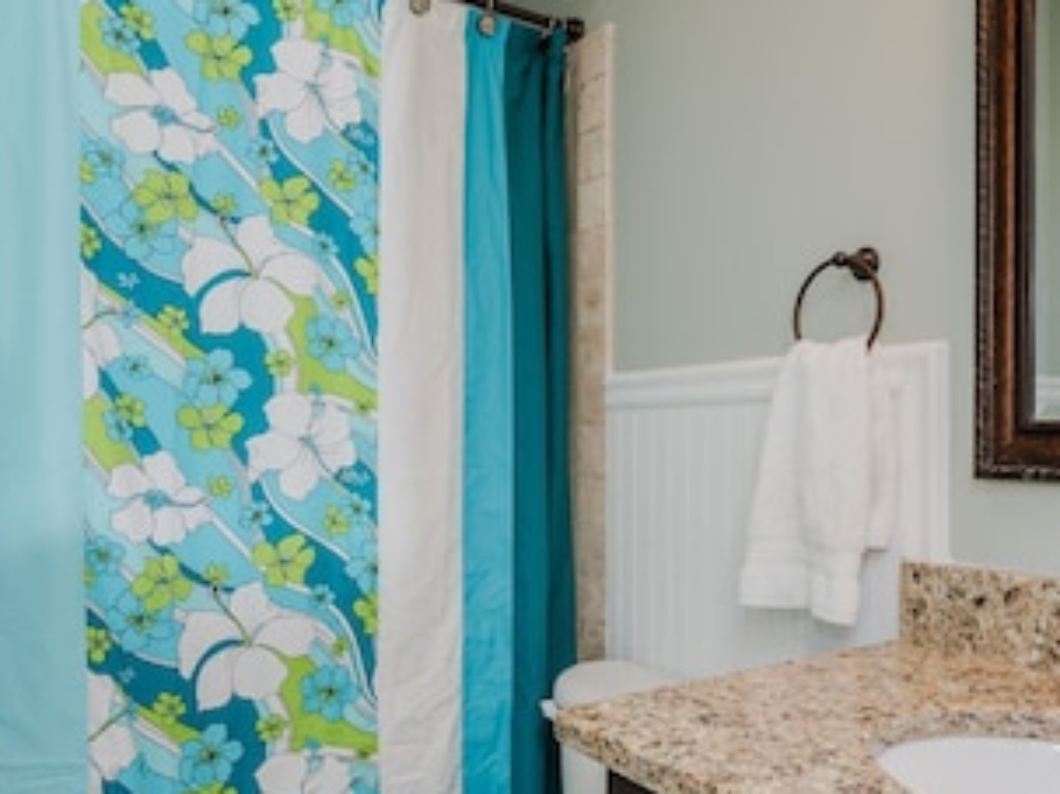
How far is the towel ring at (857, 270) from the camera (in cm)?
134.0
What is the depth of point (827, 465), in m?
1.302
